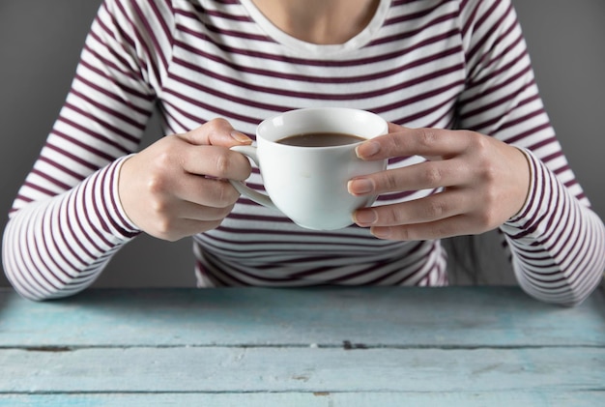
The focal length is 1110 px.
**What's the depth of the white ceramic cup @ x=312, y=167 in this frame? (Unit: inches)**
30.4 inches

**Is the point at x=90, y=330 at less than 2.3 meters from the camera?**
Yes

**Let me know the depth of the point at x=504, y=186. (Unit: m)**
0.889 meters

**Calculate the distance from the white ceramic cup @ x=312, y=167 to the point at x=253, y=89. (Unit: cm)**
29.2 centimeters

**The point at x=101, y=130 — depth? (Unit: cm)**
106.7 centimeters

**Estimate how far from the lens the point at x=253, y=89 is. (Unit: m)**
1.048 meters

